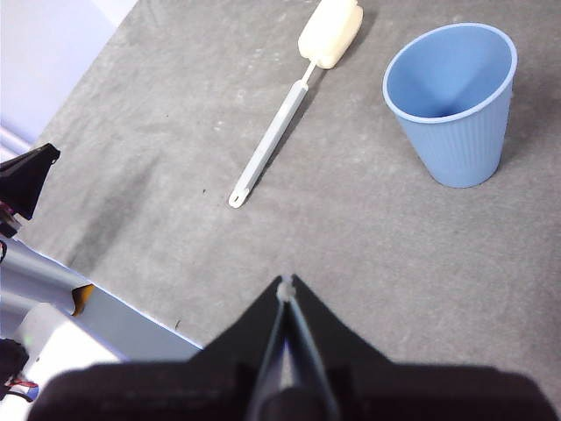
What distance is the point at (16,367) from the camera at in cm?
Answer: 43.7 cm.
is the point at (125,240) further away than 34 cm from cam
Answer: Yes.
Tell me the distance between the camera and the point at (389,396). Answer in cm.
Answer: 5.3 cm.
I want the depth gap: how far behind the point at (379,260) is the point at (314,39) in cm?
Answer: 11.1 cm.
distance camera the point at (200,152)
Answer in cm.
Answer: 50.8 cm.
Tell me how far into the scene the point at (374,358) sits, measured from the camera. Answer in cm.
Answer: 8.2 cm.
